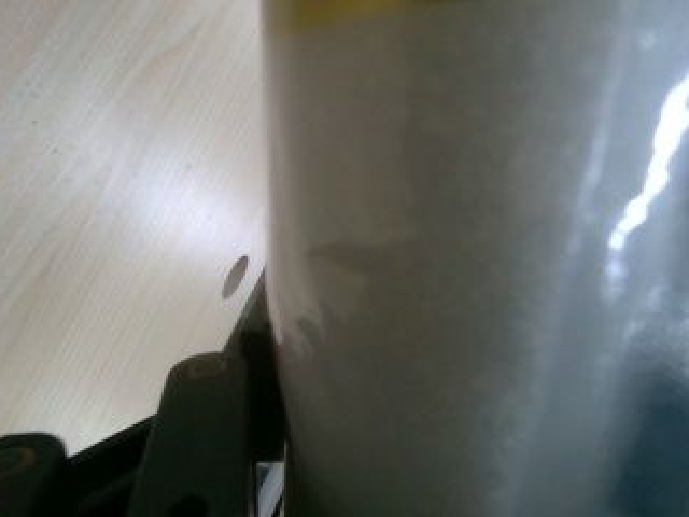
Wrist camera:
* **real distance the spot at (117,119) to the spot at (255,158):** 18 centimetres.
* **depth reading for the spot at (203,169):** 31 centimetres.
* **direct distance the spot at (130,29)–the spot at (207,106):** 9 centimetres.
